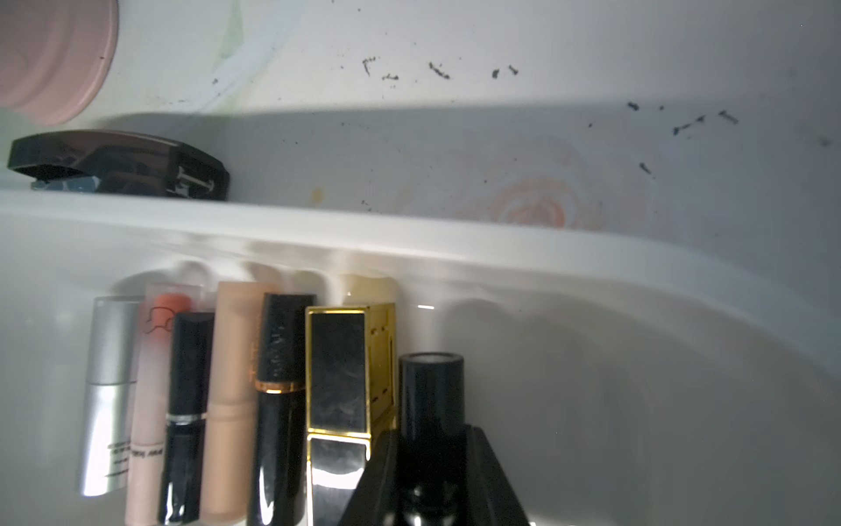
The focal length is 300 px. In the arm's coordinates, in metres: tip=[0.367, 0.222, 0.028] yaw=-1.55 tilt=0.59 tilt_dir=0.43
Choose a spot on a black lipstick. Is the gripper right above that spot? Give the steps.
Black lipstick: pixel (431, 388)
Going straight down, the gripper lands at: (425, 440)
Gap right in the picture ≈ 0.006 m
Gap up in the picture ≈ 0.021 m
Picture right, in the arm's axes = (cos(yaw), sin(yaw)) = (cos(-1.55), sin(-1.55)) = (0.021, -1.000)
Picture up, in the arm's axes = (-sin(yaw), cos(yaw)) = (1.000, 0.021)
Move = gap right * picture right + gap up * picture up = 0.006 * (0.021, -1.000) + 0.021 * (1.000, 0.021) = (0.021, -0.006) m
New position = tip + move = (0.367, 0.222) + (0.021, -0.006) = (0.388, 0.216) m
Distance to move = sqrt(0.021^2 + (-0.006)^2) = 0.022 m
Lined up (within 0.02 m)? 0.022 >= 0.02, so no
